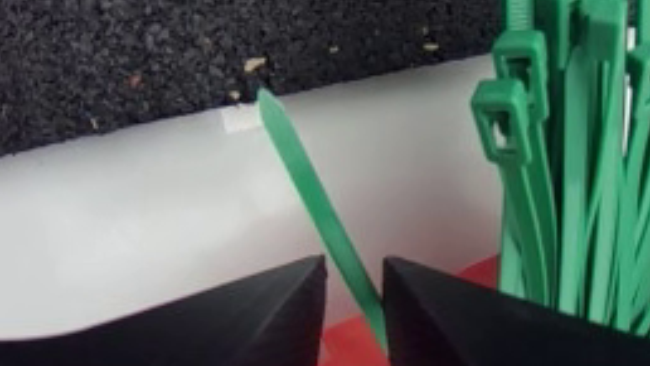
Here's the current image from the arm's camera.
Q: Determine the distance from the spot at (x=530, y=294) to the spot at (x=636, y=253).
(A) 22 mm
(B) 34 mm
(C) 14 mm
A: B
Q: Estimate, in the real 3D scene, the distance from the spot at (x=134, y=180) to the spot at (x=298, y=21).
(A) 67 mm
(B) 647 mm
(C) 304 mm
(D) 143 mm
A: A
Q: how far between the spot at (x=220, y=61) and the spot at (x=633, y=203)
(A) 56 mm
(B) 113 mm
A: B
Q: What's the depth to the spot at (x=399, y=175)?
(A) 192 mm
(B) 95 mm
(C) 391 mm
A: A
